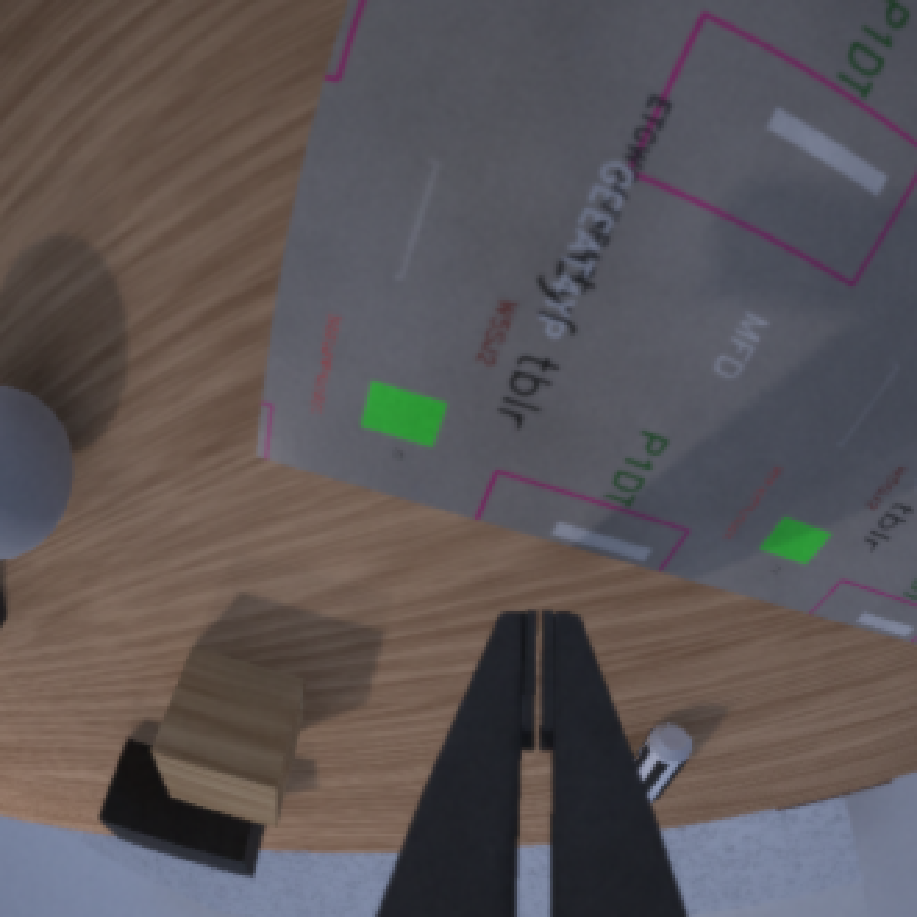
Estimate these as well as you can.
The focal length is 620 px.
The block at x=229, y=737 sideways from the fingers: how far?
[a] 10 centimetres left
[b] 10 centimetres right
a
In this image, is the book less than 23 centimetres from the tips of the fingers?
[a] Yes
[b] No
a
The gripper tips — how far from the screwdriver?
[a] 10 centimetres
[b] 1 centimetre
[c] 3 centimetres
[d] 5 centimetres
a
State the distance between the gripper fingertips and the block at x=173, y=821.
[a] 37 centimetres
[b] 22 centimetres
b
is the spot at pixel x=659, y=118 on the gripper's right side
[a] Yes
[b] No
a
